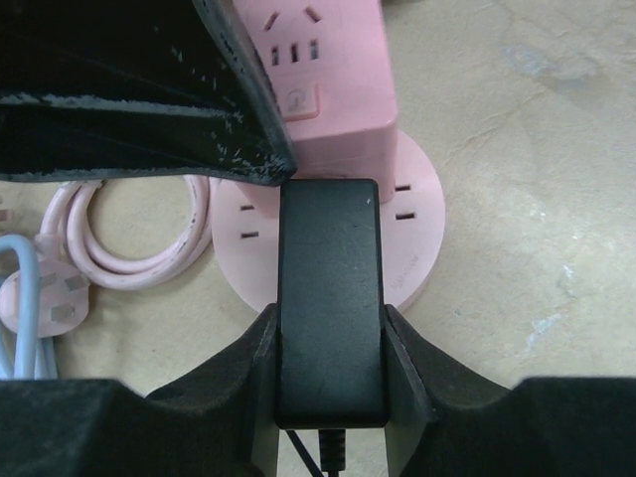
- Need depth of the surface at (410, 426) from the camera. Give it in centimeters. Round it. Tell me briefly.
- Approximately 8 centimeters.
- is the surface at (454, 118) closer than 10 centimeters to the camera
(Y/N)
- N
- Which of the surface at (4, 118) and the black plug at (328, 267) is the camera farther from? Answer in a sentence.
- It's the black plug at (328, 267).
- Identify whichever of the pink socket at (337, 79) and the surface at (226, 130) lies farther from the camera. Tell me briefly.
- Farther: the pink socket at (337, 79)
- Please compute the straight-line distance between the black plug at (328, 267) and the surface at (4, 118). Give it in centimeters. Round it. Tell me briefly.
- About 8 centimeters, straight-line.
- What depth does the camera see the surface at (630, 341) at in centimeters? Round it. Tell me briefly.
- 18 centimeters, roughly.
